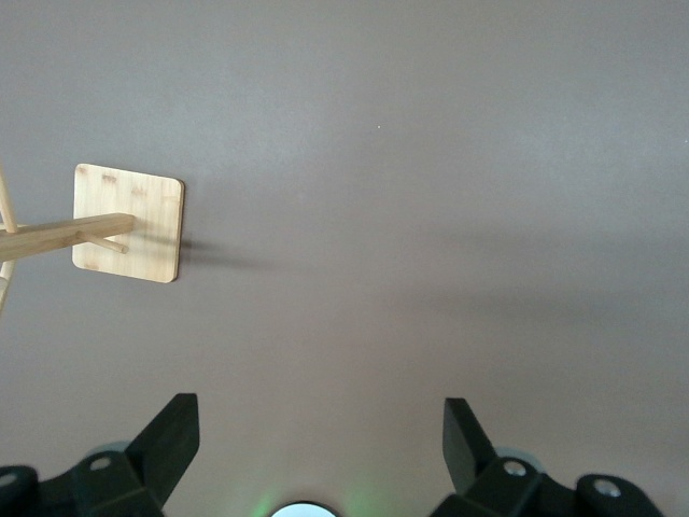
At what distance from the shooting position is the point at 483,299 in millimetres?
637

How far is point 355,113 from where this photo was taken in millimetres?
590

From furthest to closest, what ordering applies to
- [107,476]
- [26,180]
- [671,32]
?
[26,180] > [671,32] > [107,476]

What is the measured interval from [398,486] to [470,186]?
0.508 meters

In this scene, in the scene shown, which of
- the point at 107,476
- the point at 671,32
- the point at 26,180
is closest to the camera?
the point at 107,476

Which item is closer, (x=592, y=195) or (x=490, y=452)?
(x=490, y=452)

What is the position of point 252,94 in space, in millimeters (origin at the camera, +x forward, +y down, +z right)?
(589, -240, -135)

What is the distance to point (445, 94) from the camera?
58.1 cm

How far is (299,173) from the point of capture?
60.9 cm

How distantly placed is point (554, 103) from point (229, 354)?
0.611 meters

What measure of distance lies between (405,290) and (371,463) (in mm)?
305

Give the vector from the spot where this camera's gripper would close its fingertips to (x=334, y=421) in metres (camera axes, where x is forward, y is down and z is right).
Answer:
(0.521, 0.198, -0.012)

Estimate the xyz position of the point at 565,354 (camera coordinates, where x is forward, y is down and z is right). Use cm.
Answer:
(64.9, 14.4, 34.1)

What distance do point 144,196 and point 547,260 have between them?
605 millimetres

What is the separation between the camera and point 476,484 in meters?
0.101

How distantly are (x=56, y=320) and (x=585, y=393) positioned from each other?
857 mm

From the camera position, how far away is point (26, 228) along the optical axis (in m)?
0.435

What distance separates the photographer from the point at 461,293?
636mm

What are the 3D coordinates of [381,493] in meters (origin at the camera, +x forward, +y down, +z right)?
(0.709, 0.394, 0.058)

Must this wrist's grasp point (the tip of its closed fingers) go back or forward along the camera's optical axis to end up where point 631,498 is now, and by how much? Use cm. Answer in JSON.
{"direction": "back", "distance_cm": 7.2}

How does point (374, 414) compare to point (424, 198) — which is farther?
point (374, 414)

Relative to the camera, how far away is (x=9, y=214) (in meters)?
0.407

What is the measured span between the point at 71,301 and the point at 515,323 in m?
0.700

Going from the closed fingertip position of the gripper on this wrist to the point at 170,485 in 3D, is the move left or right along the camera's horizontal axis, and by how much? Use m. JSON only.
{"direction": "left", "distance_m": 0.044}

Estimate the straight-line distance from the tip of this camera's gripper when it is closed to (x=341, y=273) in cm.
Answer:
47.4

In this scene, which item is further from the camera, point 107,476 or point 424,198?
point 424,198

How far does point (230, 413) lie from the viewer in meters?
0.689
